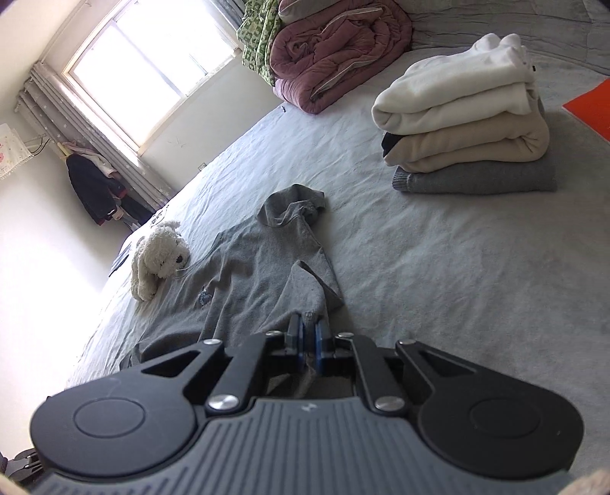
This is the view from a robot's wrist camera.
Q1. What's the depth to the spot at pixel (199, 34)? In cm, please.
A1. 188.6 cm

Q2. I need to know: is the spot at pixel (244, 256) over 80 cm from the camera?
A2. No

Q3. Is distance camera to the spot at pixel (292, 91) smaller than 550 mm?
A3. No

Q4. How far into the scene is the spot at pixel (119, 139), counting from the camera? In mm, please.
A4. 2148 mm

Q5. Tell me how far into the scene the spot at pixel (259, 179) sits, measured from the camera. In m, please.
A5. 0.733 m

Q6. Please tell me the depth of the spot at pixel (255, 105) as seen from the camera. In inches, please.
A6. 88.9 in

